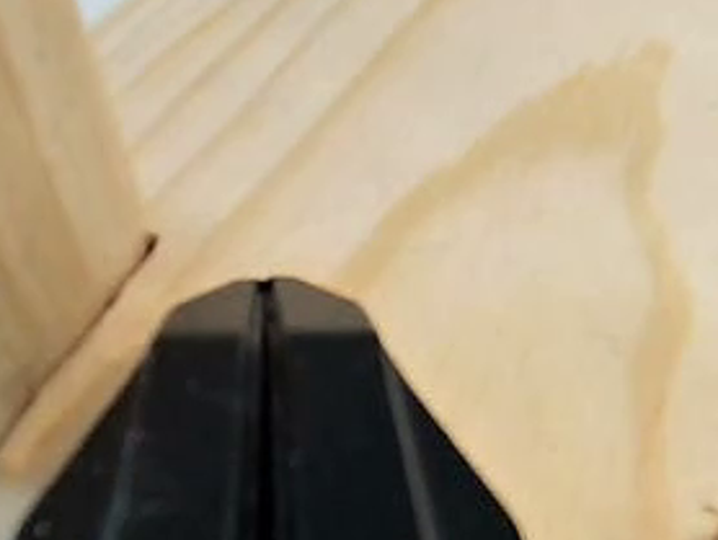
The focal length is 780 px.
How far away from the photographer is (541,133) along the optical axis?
5.23 inches

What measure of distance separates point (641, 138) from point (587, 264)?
1.17 inches

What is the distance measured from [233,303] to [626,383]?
0.181ft

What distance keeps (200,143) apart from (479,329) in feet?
0.16

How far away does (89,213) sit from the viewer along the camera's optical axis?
0.09 meters

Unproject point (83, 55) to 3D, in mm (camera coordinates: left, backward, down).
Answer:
(29, -81, -23)

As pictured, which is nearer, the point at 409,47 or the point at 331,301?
the point at 331,301

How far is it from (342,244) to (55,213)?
1.68 inches

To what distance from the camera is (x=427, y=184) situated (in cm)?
12.2

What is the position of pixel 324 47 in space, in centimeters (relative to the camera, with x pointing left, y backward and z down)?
(0.6, -13.5, -3.8)

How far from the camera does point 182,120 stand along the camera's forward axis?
11.9 centimetres

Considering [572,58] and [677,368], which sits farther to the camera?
[572,58]

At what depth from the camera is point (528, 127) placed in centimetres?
13.3

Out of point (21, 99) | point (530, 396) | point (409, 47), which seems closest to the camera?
point (21, 99)

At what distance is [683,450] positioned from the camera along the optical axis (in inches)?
4.14

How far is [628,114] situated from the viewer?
139 millimetres

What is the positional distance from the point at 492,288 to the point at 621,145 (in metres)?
0.04

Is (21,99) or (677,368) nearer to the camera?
(21,99)

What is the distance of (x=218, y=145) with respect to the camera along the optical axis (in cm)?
11.8

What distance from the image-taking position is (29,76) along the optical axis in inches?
2.92

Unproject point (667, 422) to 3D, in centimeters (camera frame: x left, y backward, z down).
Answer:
(-3.9, -10.7, 1.9)

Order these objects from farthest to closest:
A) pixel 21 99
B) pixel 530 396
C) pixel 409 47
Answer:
pixel 409 47, pixel 530 396, pixel 21 99

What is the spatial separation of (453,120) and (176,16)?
0.05 meters
